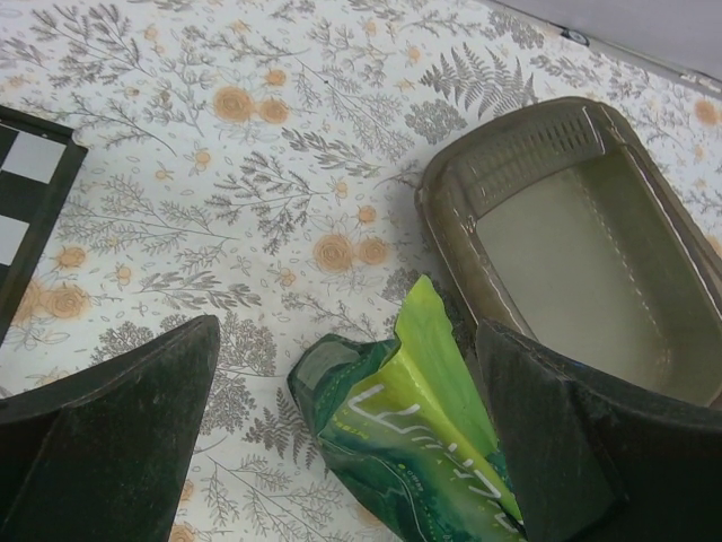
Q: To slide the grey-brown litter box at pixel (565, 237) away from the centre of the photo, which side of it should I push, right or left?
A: left
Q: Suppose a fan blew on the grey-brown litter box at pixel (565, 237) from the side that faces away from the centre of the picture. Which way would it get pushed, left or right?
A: left
